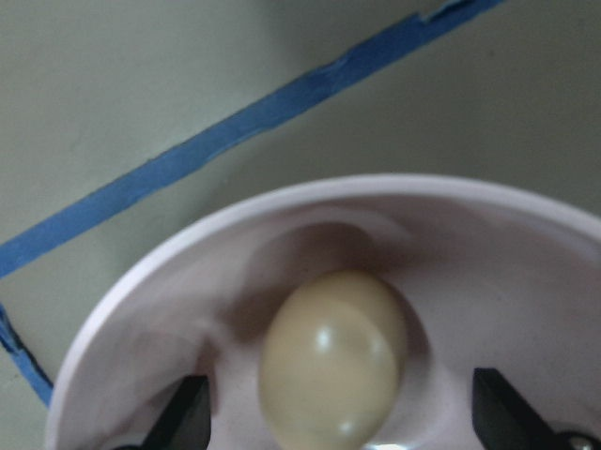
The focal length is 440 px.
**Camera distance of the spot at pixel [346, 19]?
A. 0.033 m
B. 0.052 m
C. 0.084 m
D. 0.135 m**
D

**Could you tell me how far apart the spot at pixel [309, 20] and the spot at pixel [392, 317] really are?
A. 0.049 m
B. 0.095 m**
B

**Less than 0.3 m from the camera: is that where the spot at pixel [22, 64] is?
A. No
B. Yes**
B

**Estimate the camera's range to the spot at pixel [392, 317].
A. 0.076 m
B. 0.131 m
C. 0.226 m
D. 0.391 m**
B

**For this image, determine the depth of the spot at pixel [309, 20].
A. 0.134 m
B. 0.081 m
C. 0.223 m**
A

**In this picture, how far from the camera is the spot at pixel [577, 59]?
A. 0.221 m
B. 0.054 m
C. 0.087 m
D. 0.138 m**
D

